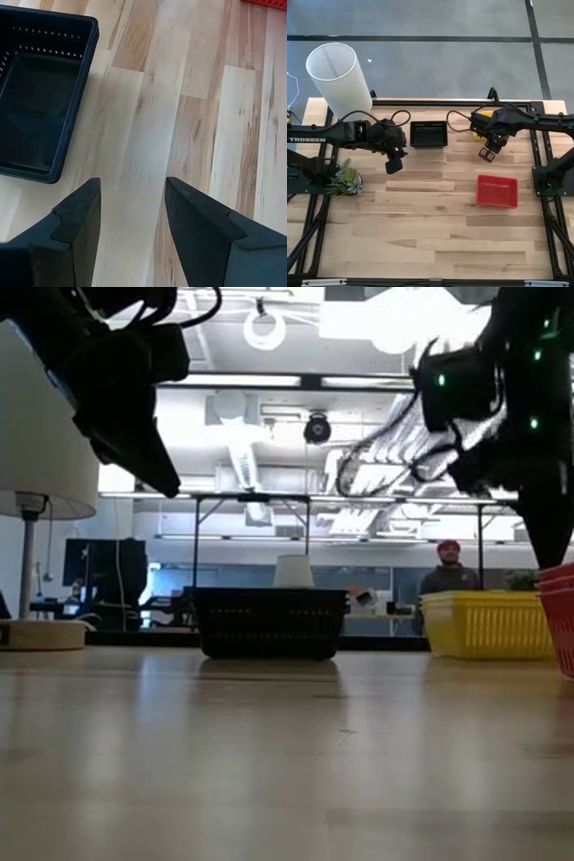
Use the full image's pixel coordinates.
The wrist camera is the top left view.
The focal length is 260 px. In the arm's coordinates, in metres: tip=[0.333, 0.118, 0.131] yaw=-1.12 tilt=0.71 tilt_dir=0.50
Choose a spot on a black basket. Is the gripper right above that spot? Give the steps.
Black basket: at (25, 104)
Going straight down, the gripper lands at: (130, 219)
Error right in the image ≈ -0.112 m
Error up in the image ≈ 0.122 m
Image right, in the arm's axes = (cos(yaw), sin(yaw)) = (cos(-1.12), sin(-1.12)) = (0.436, -0.900)
Image up, in the arm's axes = (-sin(yaw), cos(yaw)) = (0.900, 0.436)
Move = error right × image right + error up × image up = -0.112 × (0.436, -0.900) + 0.122 × (0.900, 0.436) = (0.061, 0.154) m
Goal = tip + move = (0.333, 0.118) + (0.061, 0.154) = (0.394, 0.272) m
Distance to move = √(0.061² + 0.154²) = 0.166 m
Lined up (within 0.02 m)? 0.166 ≥ 0.02, so no
